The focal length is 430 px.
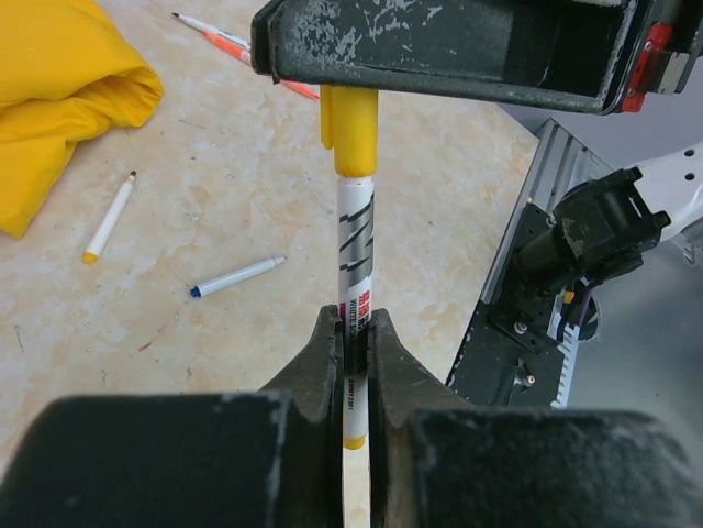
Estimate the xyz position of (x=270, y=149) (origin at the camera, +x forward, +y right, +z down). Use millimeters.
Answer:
(423, -85, -114)

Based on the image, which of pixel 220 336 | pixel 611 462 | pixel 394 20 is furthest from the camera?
pixel 220 336

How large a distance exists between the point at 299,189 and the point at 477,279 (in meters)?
0.212

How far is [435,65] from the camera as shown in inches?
3.75

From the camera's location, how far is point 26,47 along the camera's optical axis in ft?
0.974

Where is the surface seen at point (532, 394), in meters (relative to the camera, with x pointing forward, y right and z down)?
(0.421, 0.173, 0.128)

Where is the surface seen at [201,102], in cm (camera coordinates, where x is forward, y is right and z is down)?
(41.3, -15.1, -15.7)

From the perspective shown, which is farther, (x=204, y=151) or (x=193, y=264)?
(x=204, y=151)

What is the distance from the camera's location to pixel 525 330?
17.69 inches

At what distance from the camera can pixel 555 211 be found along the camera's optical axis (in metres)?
0.415

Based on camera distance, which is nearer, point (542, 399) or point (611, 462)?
point (611, 462)

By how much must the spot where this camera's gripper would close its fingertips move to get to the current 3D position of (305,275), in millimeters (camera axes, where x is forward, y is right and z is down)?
(231, -46, -10)

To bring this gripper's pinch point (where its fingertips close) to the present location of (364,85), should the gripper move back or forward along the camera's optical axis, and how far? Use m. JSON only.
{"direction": "back", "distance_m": 0.058}

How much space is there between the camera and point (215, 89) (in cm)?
42.7

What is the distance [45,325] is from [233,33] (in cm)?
35.8

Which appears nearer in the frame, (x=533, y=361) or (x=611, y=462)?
(x=611, y=462)

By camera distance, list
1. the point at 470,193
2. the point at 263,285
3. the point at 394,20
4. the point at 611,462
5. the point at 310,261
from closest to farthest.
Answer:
the point at 611,462 < the point at 394,20 < the point at 263,285 < the point at 310,261 < the point at 470,193

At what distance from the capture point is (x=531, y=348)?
44.3 cm

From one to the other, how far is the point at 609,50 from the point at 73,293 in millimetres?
333

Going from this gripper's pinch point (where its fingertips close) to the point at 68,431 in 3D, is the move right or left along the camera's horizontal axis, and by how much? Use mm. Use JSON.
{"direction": "left", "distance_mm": 24}

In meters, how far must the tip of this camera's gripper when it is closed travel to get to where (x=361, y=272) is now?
0.036

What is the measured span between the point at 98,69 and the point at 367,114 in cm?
31.1

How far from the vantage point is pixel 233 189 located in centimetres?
38.7

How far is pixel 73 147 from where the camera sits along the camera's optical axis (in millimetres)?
315

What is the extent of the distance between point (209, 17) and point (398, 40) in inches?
18.59

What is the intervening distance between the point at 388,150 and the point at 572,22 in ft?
1.312

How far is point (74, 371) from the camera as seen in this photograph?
27.8 cm
